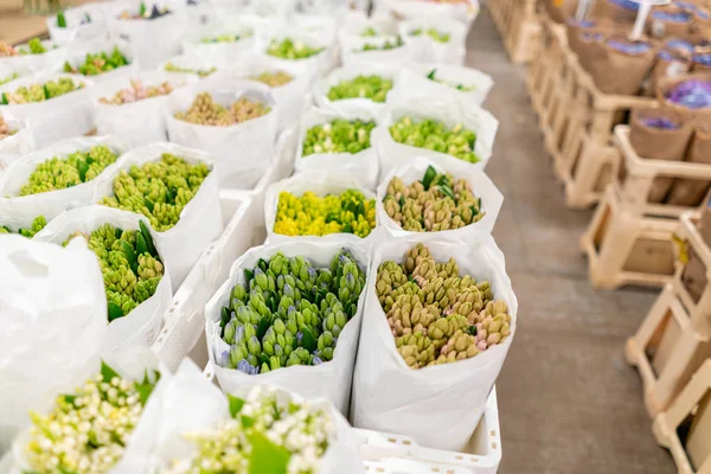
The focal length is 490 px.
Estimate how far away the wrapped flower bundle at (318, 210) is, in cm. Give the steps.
Endpoints: (276, 212), (375, 214)
Actual size ≈ 30.1 cm
Size in pixels = √((375 − 276)² + (214 − 212)²) = 99 px
Distance from the camera = focal length × actual size / size in pixels = 490 × 30.1 / 99 = 149.0 cm
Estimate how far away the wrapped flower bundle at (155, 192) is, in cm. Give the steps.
Endpoints: (202, 161), (157, 231)
Actual size ≈ 24.8 cm
Size in pixels = √((202 − 157)² + (231 − 161)²) = 83 px
Distance from the camera = focal length × actual size / size in pixels = 490 × 24.8 / 83 = 146.4 cm
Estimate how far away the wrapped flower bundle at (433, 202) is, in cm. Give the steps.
Endpoints: (382, 200), (481, 200)
Actual size ≈ 29.1 cm
Size in pixels = 481 − 382 = 99 px
Distance from the camera = focal length × actual size / size in pixels = 490 × 29.1 / 99 = 144.0 cm
